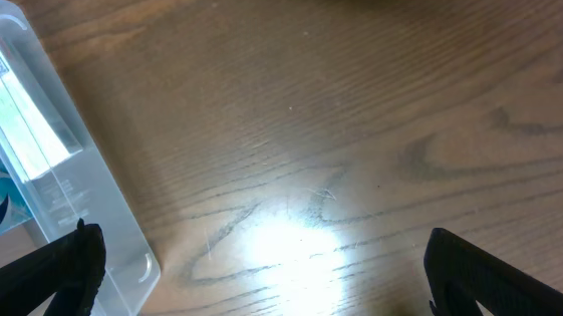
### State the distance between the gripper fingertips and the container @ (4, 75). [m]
0.291 m.

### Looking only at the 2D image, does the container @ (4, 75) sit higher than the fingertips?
Yes.

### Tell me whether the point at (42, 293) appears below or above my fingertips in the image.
Below.

